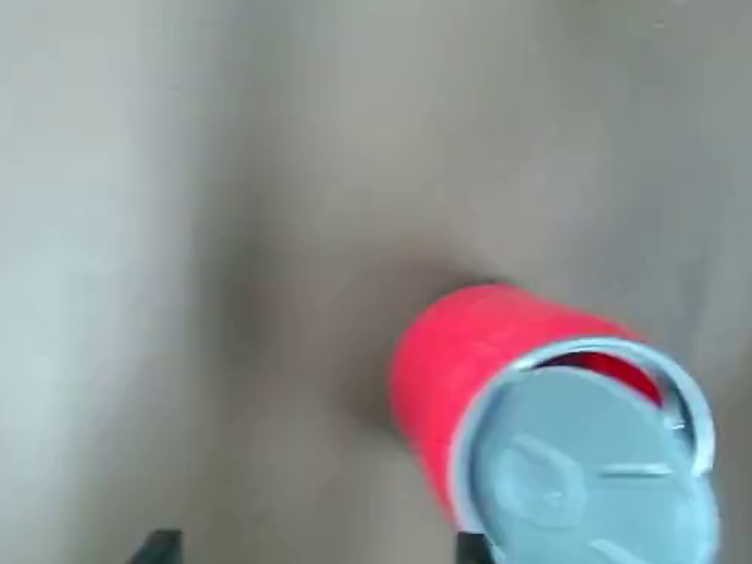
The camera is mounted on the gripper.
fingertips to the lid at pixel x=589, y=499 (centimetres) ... 25.7
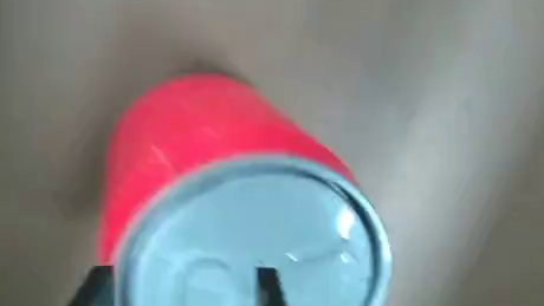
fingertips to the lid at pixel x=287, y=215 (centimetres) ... 12.3
